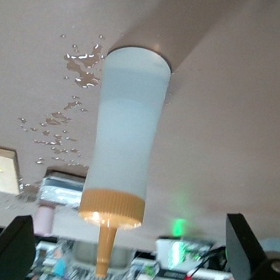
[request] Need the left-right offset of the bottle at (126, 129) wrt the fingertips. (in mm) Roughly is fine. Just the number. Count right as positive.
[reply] -10
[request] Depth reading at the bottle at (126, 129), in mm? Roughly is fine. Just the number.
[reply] 281
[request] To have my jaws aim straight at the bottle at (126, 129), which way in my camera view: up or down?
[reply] up
